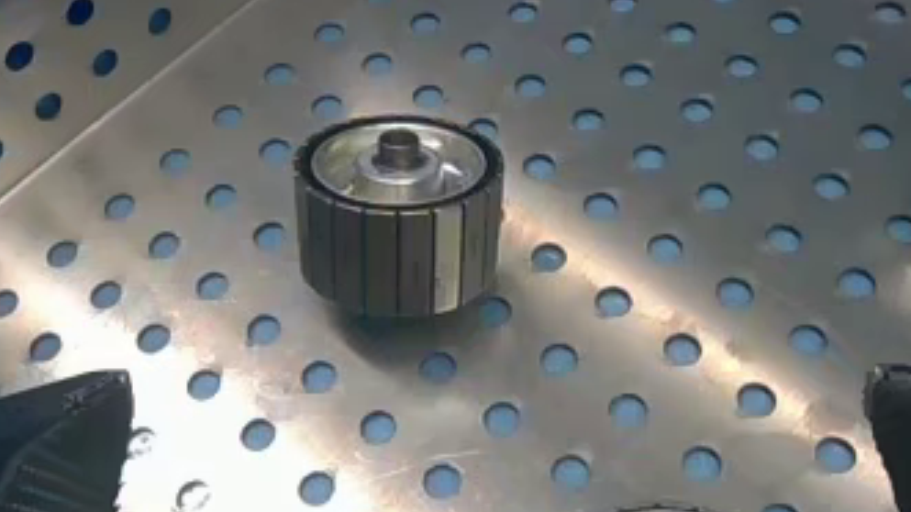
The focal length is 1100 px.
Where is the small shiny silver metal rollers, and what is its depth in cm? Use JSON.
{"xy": [392, 207], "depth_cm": 18.6}
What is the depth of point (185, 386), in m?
0.211
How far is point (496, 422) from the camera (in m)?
0.202
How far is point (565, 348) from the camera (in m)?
0.207
